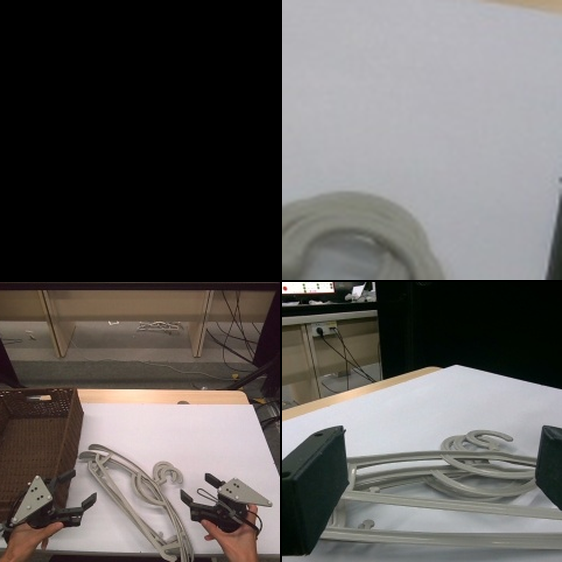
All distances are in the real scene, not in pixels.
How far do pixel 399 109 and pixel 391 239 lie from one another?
0.12 m

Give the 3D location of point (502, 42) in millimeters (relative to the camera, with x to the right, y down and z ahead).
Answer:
(50, -64, 426)

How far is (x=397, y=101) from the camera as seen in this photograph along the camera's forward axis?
361 millimetres

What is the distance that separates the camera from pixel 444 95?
1.211 feet

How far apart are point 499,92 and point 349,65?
9.4cm

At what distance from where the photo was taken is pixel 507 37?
1.414ft

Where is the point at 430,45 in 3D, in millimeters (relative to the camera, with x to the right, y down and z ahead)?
(3, -63, 418)

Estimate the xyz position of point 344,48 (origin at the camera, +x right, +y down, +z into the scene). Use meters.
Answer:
(-0.053, -0.062, 0.412)

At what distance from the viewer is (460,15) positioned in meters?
0.46

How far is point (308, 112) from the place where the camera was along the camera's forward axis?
34.7 centimetres

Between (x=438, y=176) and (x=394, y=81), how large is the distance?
0.301ft

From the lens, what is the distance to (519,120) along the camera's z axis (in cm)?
35.1

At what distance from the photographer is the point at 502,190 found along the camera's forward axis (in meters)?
0.30

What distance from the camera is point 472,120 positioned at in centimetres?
34.9

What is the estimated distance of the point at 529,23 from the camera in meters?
0.45
